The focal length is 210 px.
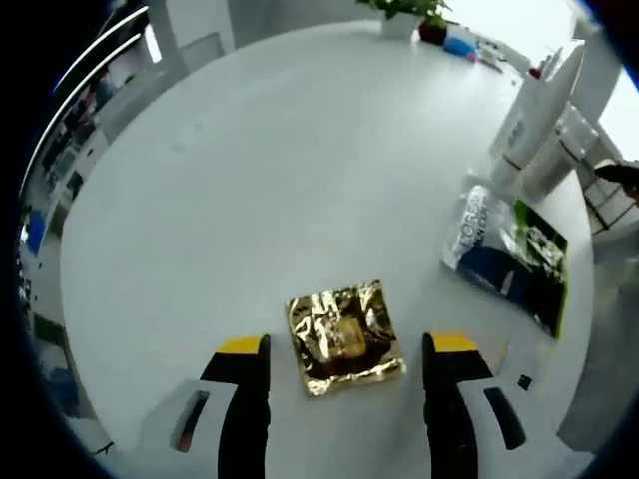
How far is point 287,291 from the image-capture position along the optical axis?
0.432 ft

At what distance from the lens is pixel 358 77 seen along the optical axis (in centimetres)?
25.8

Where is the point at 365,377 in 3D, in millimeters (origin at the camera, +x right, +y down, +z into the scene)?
(16, 79, 109)

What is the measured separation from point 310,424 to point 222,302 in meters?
0.101

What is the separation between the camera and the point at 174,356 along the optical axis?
0.109 m

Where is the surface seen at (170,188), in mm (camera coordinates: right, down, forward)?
(-191, -64, 175)

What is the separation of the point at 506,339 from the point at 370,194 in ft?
0.520

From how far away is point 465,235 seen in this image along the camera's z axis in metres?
0.142

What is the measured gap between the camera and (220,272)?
5.38 inches

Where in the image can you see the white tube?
(537, 108)

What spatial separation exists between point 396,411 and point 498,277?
119 mm

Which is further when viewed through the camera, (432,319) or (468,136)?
(468,136)

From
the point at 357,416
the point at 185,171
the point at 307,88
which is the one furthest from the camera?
the point at 307,88

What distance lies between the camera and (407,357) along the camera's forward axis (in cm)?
11.3

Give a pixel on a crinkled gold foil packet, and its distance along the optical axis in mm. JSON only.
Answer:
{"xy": [342, 337], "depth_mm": 119}

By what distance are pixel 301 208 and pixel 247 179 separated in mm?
64

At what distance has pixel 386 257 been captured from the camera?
139 millimetres

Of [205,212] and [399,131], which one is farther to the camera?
[399,131]

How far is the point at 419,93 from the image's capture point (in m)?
0.239
